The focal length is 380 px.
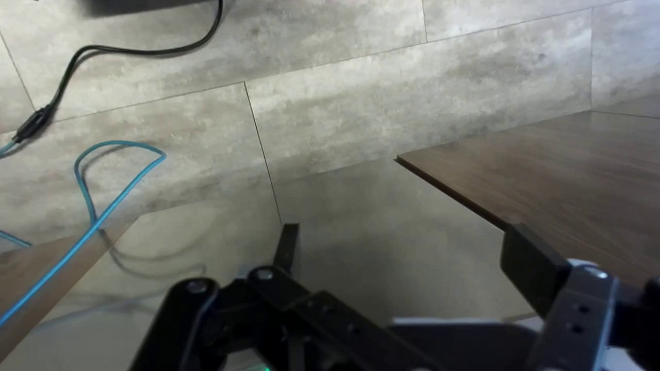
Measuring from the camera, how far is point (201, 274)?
513 millimetres

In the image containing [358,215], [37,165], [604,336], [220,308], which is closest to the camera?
[604,336]

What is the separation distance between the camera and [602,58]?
102.3cm

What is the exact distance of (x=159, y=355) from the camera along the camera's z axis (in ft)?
0.272

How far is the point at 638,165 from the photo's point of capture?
1.898 feet

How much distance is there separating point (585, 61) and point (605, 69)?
0.222 ft

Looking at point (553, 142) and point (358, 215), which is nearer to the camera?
point (358, 215)

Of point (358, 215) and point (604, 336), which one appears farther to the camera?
point (358, 215)

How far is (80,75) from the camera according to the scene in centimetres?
82.7

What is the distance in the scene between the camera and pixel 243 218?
2.300ft

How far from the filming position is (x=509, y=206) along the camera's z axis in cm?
52.6

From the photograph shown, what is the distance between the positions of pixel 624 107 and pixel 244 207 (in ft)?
3.082

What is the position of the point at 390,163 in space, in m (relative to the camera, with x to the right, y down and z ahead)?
(0.134, -0.056, 0.867)

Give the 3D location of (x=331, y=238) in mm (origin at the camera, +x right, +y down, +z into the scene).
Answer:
(-2, 72, 540)

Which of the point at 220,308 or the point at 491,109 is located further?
the point at 491,109

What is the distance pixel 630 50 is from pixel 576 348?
128.7 centimetres

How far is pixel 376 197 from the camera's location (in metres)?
0.662

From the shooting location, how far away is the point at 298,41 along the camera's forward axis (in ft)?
2.884

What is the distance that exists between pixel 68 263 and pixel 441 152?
30.31 inches

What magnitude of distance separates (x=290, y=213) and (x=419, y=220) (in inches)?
9.68

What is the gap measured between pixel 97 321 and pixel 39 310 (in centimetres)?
12.7

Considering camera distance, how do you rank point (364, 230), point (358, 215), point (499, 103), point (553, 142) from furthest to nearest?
point (499, 103)
point (553, 142)
point (358, 215)
point (364, 230)

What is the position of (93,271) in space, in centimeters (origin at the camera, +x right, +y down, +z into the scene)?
(-38.1, 13.3, 60.2)
